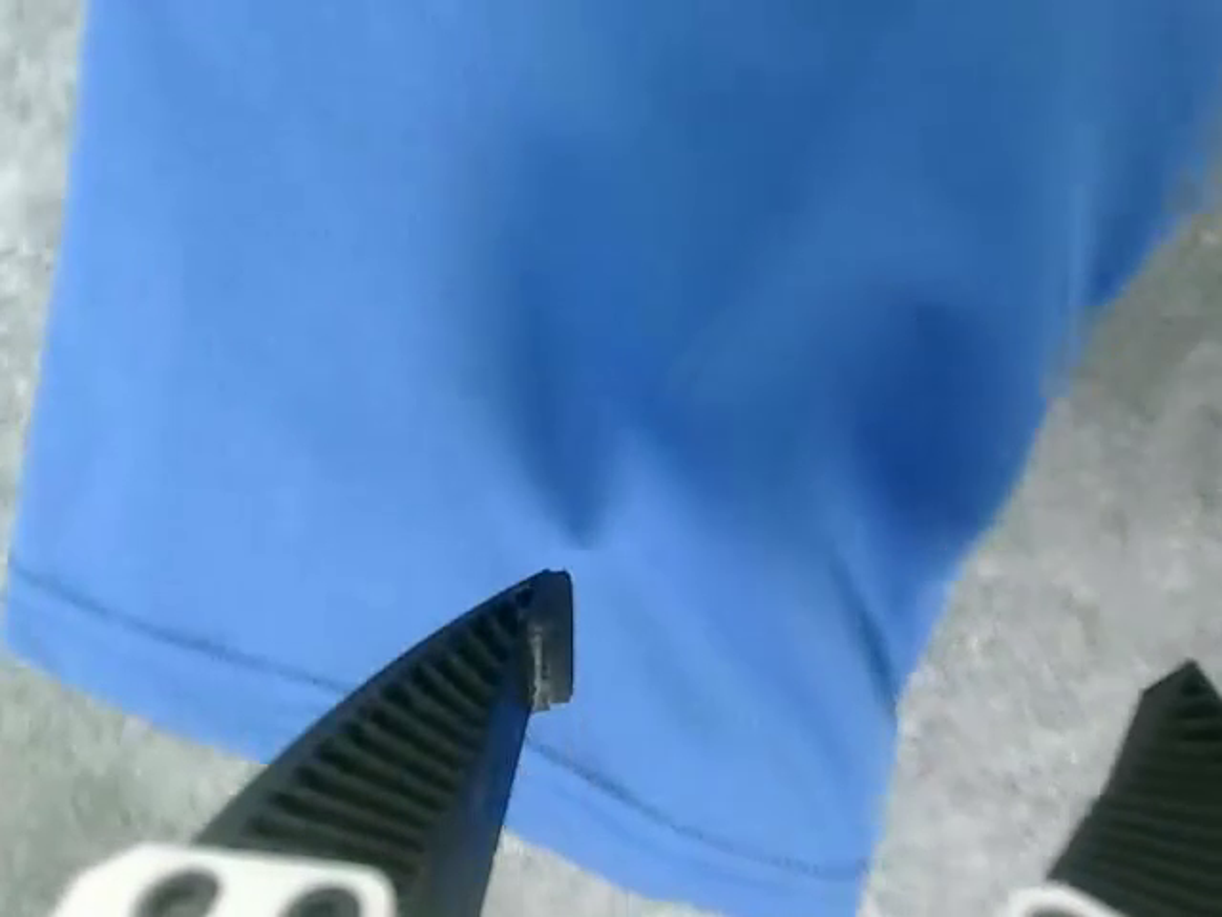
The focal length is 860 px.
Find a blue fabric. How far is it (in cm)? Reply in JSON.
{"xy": [575, 285], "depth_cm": 13.9}
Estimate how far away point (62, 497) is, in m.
0.162
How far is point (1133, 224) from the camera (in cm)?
12.7
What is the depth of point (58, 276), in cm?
14.8
